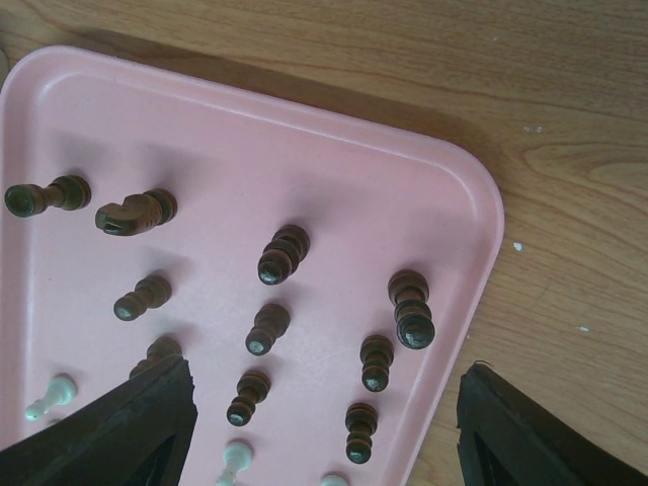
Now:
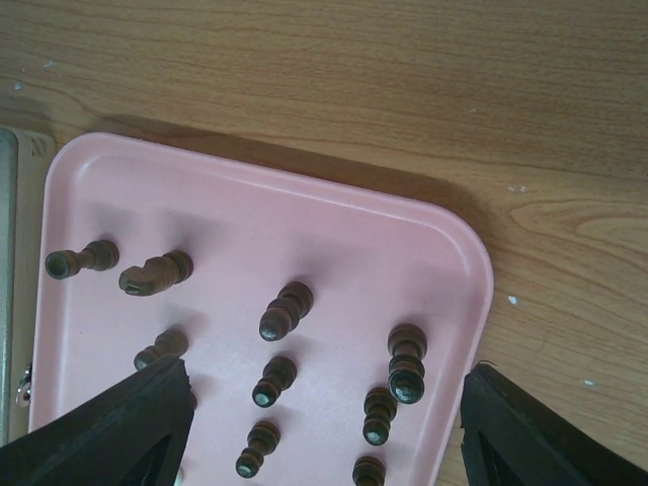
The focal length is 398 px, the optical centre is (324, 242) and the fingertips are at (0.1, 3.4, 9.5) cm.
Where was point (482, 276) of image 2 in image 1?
[492, 222]
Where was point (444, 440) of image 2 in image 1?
[442, 386]
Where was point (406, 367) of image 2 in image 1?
[415, 312]
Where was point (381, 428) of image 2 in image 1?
[381, 375]
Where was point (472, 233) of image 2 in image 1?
[486, 175]
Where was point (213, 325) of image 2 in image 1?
[199, 271]
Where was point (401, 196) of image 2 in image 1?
[413, 133]
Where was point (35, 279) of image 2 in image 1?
out of view
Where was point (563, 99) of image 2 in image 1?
[591, 30]
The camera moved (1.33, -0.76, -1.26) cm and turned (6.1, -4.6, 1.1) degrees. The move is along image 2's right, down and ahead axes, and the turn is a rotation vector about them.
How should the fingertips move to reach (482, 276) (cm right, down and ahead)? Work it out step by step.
Same point in image 1: (492, 222)
Lens distortion: small
Without the rotation = (492, 222) rotated by (-6.1, 4.6, -1.1) degrees = (531, 261)
Parallax in x = 531 - 482 = 49 px
Pixels from centre = 531 - 324 = 207 px
Depth = (focal length × move right - pixels from centre × move ahead) / parallax = (398 × 1.33 - 207 × (-1.26)) / 49 = (529.34 - (-260.82)) / 49 = 790.16 / 49 = 16.1 cm
Right of the camera = (x - centre x) × depth / focal length = (482 - 324) × 16.1 / 398 = 6.4 cm
Down from the camera = (y - centre y) × depth / focal length = (276 - 242) × 16.1 / 398 = 1.4 cm
From the fingertips = (right, down, depth) - fingertips = (6.4, 1.4, 16.1) - (0.1, 3.4, 9.5) = (6.3, -2.0, 6.6) cm
Would the fingertips close on that exact spot? no
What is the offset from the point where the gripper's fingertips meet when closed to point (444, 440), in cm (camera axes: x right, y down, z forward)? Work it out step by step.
Same point in image 1: (442, 386)
Lens distortion: small
Without the rotation = (442, 386) rotated by (-6.1, 4.6, -1.1) degrees = (488, 438)
Parallax in x = 488 - 444 = 44 px
Pixels from centre = 488 - 324 = 164 px
Depth = (focal length × move right - pixels from centre × move ahead) / parallax = (398 × 1.33 - 164 × (-1.26)) / 44 = (529.34 - (-206.64)) / 44 = 735.98 / 44 = 16.7 cm
Right of the camera = (x - centre x) × depth / focal length = (444 - 324) × 16.7 / 398 = 5.0 cm
Down from the camera = (y - centre y) × depth / focal length = (440 - 242) × 16.7 / 398 = 8.3 cm
From the fingertips = (right, down, depth) - fingertips = (5.0, 8.3, 16.7) - (0.1, 3.4, 9.5) = (4.9, 4.9, 7.2) cm
Would the fingertips close on that exact spot? no
